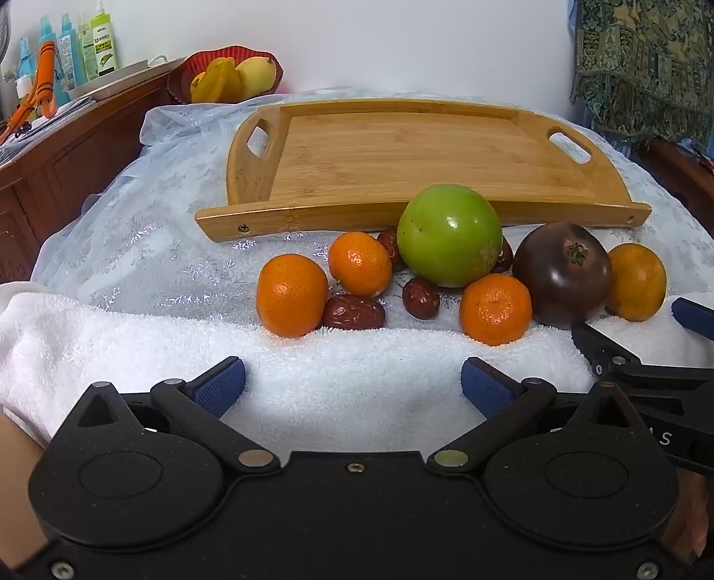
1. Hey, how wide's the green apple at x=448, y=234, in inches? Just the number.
2.3
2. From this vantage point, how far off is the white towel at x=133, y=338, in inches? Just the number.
6.2
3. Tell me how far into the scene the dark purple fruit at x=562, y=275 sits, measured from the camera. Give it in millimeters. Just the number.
155
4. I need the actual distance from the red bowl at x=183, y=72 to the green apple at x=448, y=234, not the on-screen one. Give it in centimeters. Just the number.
62.1
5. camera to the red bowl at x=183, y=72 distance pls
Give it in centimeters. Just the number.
48.1
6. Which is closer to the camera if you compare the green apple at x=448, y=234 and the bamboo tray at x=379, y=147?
green apple
